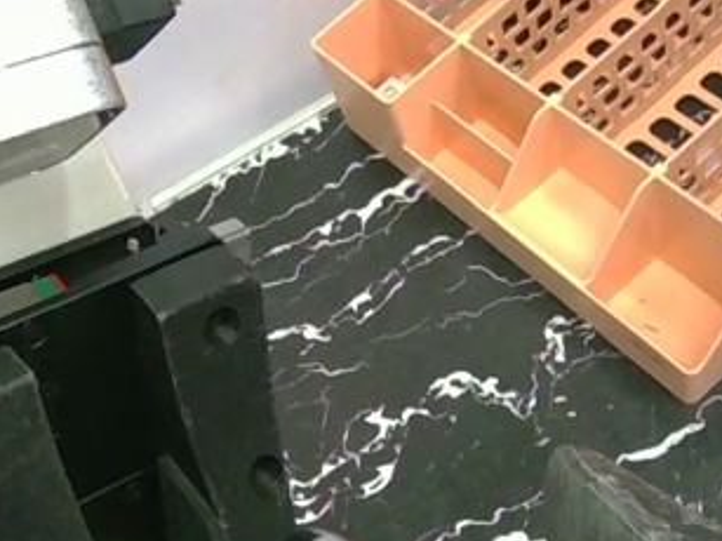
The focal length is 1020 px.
Roughly how far is pixel [325, 429] from pixel [52, 408] in the actual scene? Tell me briefly.
18 in or so.

Does pixel [92, 377] lie farther from the camera than pixel [527, 455]? Answer yes or no.
no

depth from camera for pixel [325, 429]
Tell me briefly.
25 in or so.

Compute the depth of pixel [52, 408] in camera coordinates. Tell me briefly.
Pixel [52, 408] sits about 7 in away.

